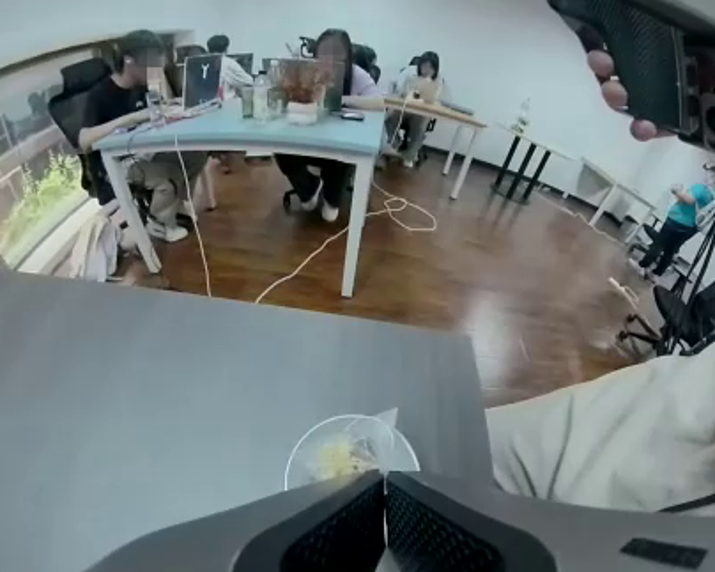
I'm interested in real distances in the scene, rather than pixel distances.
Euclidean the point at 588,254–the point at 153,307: 357 cm
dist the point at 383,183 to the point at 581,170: 367 cm
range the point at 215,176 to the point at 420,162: 231 cm
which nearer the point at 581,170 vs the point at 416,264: the point at 416,264
